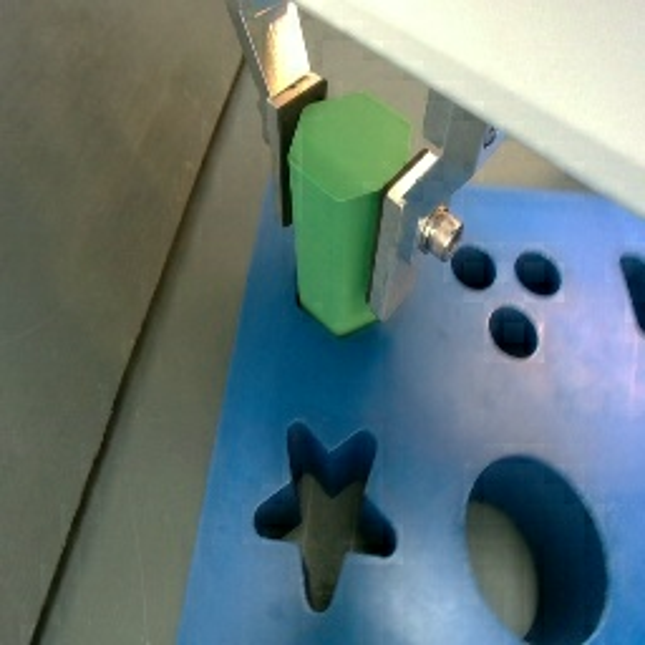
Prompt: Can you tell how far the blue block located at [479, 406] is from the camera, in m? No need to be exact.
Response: 0.15 m

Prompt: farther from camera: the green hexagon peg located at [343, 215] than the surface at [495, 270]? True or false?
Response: False

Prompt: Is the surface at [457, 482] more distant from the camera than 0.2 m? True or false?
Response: False

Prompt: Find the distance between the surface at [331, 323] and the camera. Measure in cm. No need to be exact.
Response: 16 cm

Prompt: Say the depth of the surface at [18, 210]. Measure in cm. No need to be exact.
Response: 18 cm

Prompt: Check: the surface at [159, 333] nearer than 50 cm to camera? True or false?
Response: True

